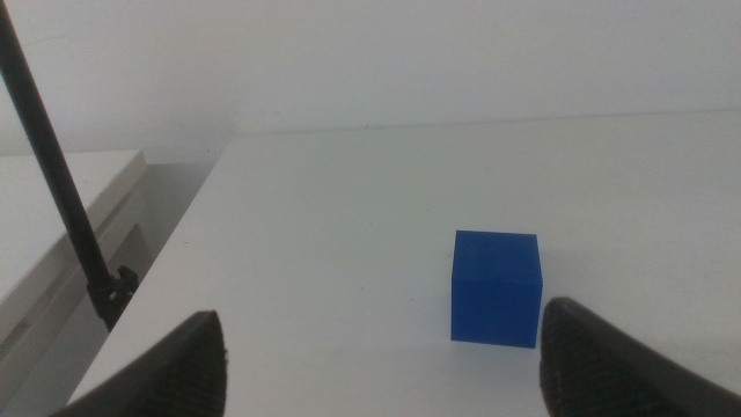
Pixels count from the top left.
the thin black rod near (x=52, y=151) lateral offset from jaws: 0.250 m to the left
TCP to the thin black rod near (x=52, y=151) along tool axis: 0.298 m
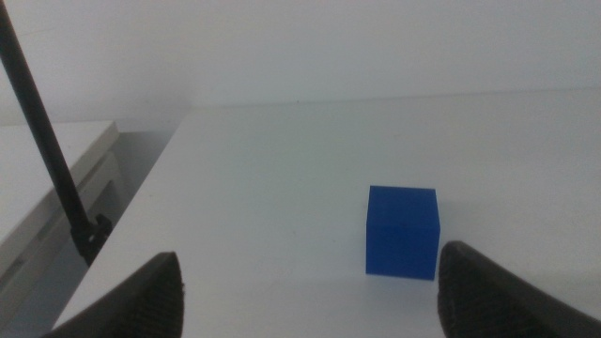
the thin black pole near (x=46, y=149) lateral offset from jaws: 0.251 m to the left
TCP to the thin black pole near (x=46, y=149) along tool axis: 0.295 m
